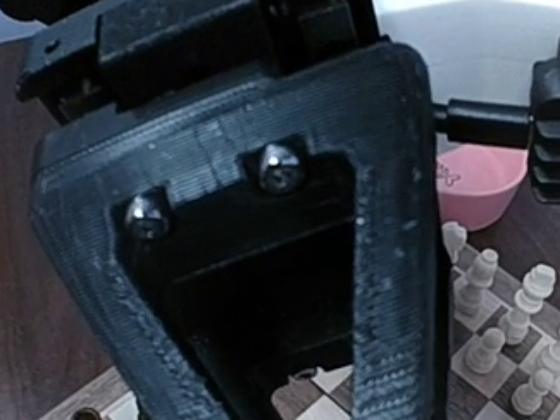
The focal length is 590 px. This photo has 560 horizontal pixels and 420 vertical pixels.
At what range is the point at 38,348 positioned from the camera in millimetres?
310

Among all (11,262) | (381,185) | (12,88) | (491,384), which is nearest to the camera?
(381,185)

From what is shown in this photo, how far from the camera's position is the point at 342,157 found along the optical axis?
0.082 meters

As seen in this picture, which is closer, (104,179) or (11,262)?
(104,179)

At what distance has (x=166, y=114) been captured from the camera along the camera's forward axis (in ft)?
0.295

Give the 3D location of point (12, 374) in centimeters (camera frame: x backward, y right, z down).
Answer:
(-29.7, -15.2, 8.7)

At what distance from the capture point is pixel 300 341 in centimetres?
11.6

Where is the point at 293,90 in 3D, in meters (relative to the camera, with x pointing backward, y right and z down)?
(-0.084, 0.002, -0.017)

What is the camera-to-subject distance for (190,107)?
0.089 metres

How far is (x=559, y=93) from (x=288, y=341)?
7.2 cm

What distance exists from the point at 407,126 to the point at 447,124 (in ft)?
0.150

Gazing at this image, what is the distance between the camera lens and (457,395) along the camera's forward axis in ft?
0.899

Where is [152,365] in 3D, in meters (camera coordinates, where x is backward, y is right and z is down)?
(-0.079, -0.018, 0.021)

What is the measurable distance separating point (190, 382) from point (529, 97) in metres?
0.084

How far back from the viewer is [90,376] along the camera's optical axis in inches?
11.82

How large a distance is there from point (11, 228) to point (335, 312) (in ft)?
1.075

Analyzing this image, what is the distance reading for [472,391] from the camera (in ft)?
0.907

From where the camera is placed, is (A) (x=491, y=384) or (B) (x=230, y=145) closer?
(B) (x=230, y=145)

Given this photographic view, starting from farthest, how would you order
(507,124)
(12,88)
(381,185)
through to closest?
(12,88), (507,124), (381,185)

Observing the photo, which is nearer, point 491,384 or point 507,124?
point 507,124

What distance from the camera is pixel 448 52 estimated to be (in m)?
0.118

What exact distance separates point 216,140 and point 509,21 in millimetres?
69

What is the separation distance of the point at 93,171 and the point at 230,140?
22 mm
